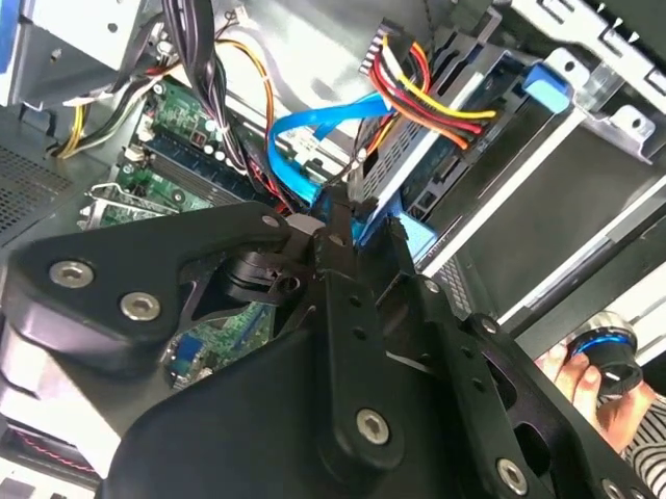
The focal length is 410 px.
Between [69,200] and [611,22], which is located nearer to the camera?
[611,22]

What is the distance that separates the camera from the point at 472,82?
15.8cm

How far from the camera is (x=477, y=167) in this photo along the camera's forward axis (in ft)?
0.563

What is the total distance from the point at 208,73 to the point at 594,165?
0.680ft

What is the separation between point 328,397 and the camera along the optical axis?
0.065m

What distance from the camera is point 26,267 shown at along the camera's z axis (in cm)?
6.3

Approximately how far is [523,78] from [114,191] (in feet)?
0.970

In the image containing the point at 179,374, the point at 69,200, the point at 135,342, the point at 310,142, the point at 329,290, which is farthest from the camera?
the point at 179,374

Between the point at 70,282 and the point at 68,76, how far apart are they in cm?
16.6

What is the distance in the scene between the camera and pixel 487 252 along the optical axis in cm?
27.2

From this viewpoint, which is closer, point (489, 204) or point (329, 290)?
point (329, 290)

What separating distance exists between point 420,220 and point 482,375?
106 mm

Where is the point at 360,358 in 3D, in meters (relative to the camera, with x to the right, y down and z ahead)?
(0.005, 0.020, 0.075)

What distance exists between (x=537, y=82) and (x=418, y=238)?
0.247 ft

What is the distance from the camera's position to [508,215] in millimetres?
270

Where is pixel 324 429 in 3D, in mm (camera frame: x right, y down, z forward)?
(-1, 27, 62)

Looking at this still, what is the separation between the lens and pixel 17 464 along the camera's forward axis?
27.8 cm

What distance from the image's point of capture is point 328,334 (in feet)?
0.255

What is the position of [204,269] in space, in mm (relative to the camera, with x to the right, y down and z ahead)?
(-28, 5, 90)

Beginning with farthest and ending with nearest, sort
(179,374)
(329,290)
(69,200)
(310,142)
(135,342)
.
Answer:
1. (179,374)
2. (69,200)
3. (310,142)
4. (329,290)
5. (135,342)

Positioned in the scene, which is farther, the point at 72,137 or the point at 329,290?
the point at 72,137

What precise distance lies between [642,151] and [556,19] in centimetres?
6.7

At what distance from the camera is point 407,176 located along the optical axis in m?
0.190
